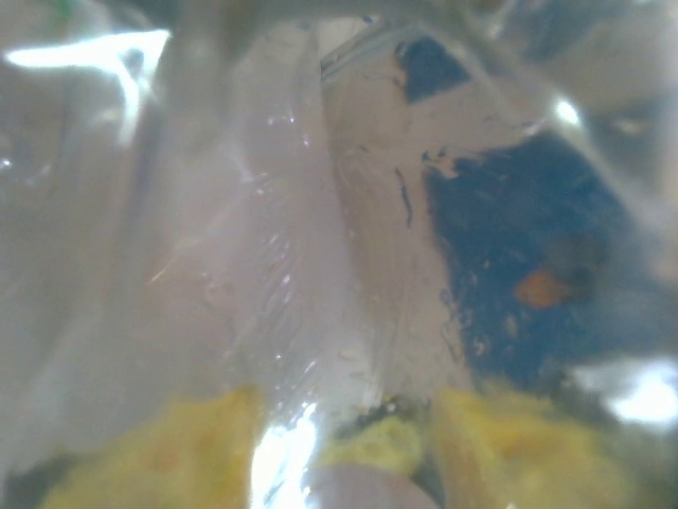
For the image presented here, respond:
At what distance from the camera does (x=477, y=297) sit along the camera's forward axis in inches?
25.57

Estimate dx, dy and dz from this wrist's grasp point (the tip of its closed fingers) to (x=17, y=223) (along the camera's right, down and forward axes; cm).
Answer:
(-19.5, -5.3, 15.4)

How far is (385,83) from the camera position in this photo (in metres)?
0.70

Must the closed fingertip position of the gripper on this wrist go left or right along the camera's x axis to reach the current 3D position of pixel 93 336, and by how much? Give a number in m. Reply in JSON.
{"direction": "left", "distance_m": 0.164}

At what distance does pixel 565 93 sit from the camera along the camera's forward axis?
0.59 metres

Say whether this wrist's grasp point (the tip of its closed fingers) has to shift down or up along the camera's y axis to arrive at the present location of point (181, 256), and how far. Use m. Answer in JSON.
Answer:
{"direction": "up", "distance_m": 0.033}

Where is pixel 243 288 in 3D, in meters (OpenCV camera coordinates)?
(-0.097, 0.035, 0.420)

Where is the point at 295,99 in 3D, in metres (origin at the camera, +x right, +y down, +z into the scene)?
(-0.066, -0.231, 0.620)

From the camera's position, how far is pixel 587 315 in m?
0.59

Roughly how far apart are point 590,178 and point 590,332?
0.22 m

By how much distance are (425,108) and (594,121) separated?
0.24 metres

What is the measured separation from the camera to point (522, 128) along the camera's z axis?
0.62 meters

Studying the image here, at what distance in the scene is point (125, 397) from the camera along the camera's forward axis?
28.4 centimetres

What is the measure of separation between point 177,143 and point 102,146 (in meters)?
0.08

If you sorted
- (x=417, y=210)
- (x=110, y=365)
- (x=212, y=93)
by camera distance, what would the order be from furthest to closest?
(x=417, y=210), (x=212, y=93), (x=110, y=365)

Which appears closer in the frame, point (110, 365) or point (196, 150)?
point (110, 365)

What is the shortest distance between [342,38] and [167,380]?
2.005ft

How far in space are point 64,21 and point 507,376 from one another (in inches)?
26.36

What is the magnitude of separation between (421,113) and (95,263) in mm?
550

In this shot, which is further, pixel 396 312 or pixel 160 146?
pixel 396 312

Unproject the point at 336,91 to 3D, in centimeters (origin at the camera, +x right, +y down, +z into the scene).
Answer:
(-0.6, -28.9, 74.2)

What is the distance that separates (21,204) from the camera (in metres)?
0.25

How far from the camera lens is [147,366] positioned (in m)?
0.30

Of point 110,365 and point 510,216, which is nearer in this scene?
point 110,365

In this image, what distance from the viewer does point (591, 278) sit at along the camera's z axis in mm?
585

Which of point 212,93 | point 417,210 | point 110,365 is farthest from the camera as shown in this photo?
point 417,210

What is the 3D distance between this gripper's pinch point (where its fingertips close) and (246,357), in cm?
32.6
